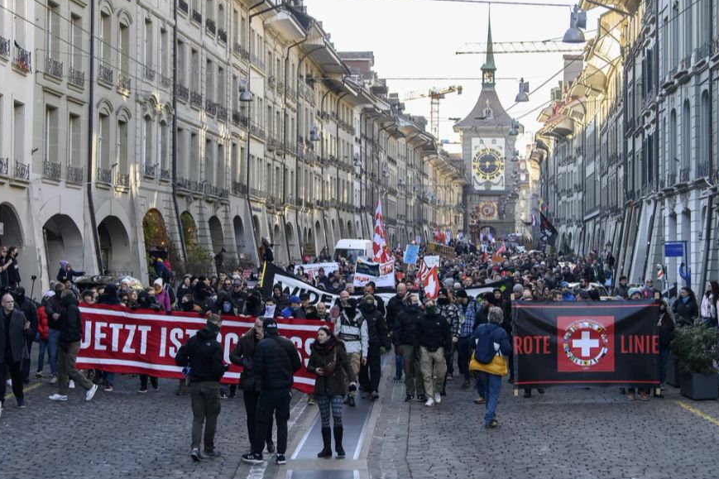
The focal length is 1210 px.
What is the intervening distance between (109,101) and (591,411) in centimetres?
2180

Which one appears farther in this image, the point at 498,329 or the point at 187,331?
the point at 187,331

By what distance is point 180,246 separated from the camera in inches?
1604

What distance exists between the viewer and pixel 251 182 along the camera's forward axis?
173 feet

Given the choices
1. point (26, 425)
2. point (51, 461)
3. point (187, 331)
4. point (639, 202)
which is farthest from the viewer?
point (639, 202)

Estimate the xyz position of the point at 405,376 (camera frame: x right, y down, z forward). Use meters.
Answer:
(0.73, 2.14, 19.02)

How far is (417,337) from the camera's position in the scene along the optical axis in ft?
61.0

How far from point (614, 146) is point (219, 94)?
2268 centimetres

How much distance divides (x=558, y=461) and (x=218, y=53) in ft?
119

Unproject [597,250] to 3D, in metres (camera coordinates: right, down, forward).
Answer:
(13.63, 0.62, 69.35)

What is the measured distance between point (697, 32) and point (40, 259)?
1918 cm

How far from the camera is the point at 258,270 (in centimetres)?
4323

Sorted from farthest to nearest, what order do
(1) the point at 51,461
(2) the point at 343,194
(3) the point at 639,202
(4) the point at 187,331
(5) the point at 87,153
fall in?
(2) the point at 343,194 > (3) the point at 639,202 > (5) the point at 87,153 > (4) the point at 187,331 > (1) the point at 51,461

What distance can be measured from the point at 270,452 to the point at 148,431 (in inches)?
85.6

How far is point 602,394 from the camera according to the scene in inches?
770

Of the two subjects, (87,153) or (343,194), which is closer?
(87,153)

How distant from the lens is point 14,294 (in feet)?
63.2

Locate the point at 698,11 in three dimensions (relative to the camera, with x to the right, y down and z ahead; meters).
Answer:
(9.56, -6.41, 34.16)

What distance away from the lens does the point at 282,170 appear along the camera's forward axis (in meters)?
59.5

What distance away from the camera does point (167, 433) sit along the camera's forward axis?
14869 mm

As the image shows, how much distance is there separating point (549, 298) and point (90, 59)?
1631 centimetres

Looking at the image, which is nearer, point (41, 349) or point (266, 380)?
point (266, 380)

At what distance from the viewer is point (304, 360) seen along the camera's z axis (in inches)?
725
